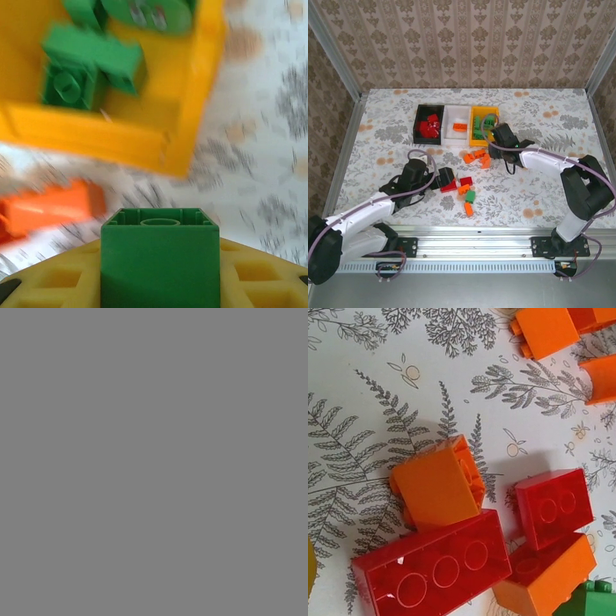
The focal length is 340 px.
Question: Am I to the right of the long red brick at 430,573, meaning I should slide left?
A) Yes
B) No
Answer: A

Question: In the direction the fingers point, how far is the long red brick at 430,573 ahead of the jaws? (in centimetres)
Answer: 2.9 centimetres

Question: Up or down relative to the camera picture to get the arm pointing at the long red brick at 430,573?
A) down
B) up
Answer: A

